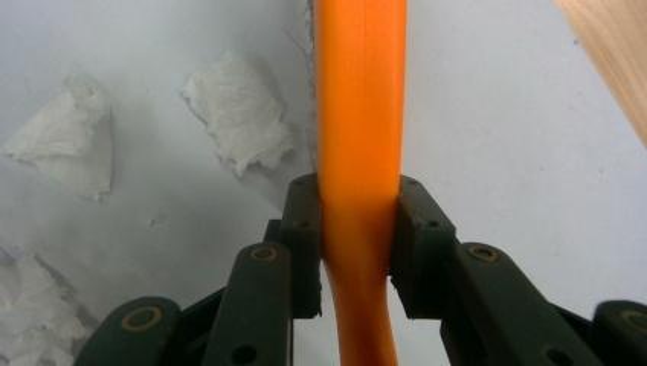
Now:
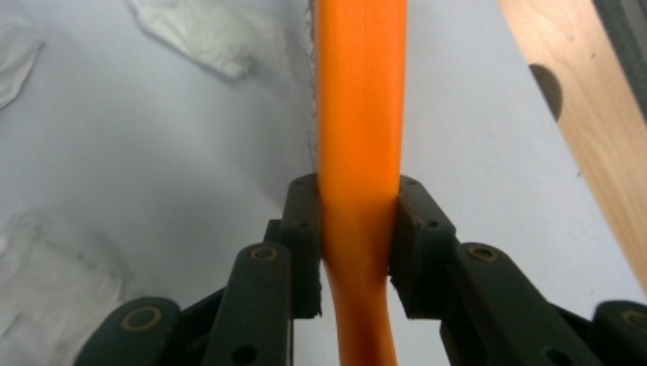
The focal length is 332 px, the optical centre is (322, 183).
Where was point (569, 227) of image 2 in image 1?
[575, 97]
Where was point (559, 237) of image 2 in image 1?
[564, 108]
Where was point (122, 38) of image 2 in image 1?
out of view
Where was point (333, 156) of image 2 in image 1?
moved
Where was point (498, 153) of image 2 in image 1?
[484, 18]
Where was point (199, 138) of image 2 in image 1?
[156, 15]
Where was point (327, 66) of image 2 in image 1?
moved
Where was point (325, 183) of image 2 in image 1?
on the gripper
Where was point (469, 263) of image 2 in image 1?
on the gripper
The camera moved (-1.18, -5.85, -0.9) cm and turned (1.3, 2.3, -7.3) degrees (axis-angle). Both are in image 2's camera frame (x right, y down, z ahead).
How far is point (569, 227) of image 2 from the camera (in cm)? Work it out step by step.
In image 1: (575, 97)
Lens distortion: small
With the camera's turn undone = (575, 97) rotated by (-1.3, -2.3, 7.3) degrees = (562, 138)
Disparity in y = 138 - 227 = -89 px
Pixels from centre = 138 - 183 = -45 px
Depth = (focal length × move down - pixels from centre × move ahead) / disparity = (332 × (-5.85) - (-45) × (-0.9)) / (-89) = (-1942.2 - 40.5) / (-89) = -1982.7 / (-89) = 22.3 cm
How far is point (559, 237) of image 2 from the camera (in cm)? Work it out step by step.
In image 1: (564, 108)
Lens distortion: small
With the camera's turn undone = (564, 108) rotated by (-1.3, -2.3, 7.3) degrees = (550, 147)
Disparity in y = 147 - 237 = -90 px
Pixels from centre = 147 - 183 = -36 px
Depth = (focal length × move down - pixels from centre × move ahead) / disparity = (332 × (-5.85) - (-36) × (-0.9)) / (-90) = (-1942.2 - 32.4) / (-90) = -1974.6 / (-90) = 21.9 cm
